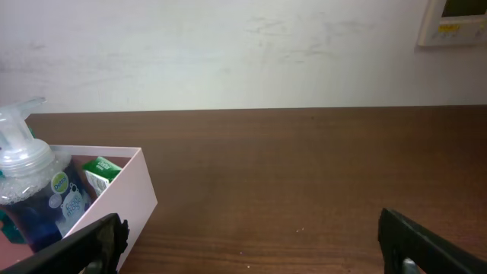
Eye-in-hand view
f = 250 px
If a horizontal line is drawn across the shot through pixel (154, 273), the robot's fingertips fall above it.
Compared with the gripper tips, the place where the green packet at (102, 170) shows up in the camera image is higher.
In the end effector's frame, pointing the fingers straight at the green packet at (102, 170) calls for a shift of 6.1 inches to the left and 3.1 inches down.
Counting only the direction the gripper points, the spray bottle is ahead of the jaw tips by 5.0 inches.
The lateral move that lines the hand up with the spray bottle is 7.9 inches to the left.
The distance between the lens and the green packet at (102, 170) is 10.8 inches.
